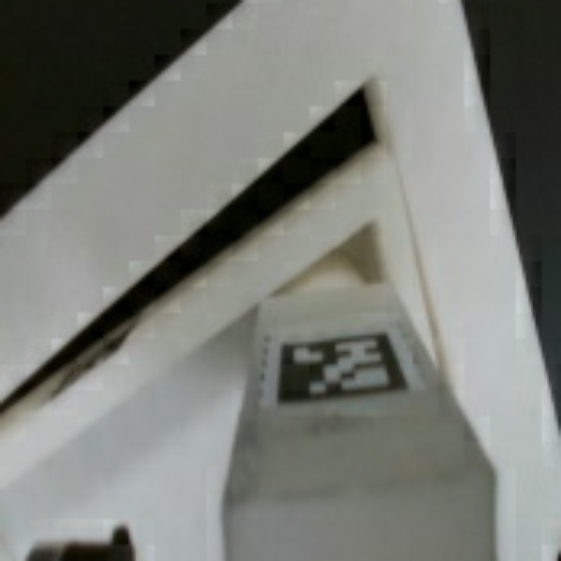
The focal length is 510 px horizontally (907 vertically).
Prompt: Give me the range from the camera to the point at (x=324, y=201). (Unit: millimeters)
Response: About 113 millimeters

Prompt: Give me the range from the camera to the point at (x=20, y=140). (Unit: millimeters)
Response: About 143 millimeters

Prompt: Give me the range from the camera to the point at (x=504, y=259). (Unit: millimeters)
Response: About 113 millimeters

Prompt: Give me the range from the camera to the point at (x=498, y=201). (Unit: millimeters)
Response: About 112 millimeters

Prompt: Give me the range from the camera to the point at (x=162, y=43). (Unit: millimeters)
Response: About 139 millimeters

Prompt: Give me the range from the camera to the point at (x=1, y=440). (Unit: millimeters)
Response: About 125 millimeters

